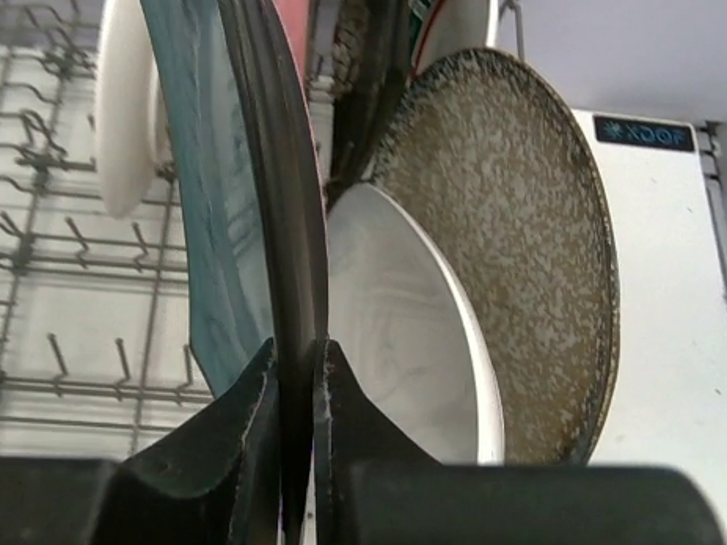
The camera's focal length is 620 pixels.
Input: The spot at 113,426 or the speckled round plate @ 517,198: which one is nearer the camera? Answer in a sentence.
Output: The spot at 113,426 and the speckled round plate @ 517,198 differ in depth, and the closer of them is the speckled round plate @ 517,198.
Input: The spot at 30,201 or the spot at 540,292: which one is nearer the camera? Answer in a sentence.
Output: The spot at 30,201 and the spot at 540,292 differ in depth, and the closer of them is the spot at 540,292.
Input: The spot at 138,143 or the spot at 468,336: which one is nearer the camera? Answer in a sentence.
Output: The spot at 138,143 and the spot at 468,336 differ in depth, and the closer of them is the spot at 468,336.
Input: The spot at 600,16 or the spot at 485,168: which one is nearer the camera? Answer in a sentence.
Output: The spot at 600,16 and the spot at 485,168 differ in depth, and the closer of them is the spot at 485,168.
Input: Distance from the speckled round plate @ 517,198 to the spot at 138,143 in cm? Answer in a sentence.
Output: The Euclidean distance from the spot at 138,143 to the speckled round plate @ 517,198 measures 23.6 centimetres.
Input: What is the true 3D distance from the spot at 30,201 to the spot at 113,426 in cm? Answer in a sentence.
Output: The distance separating the spot at 30,201 and the spot at 113,426 is roughly 20.7 centimetres.
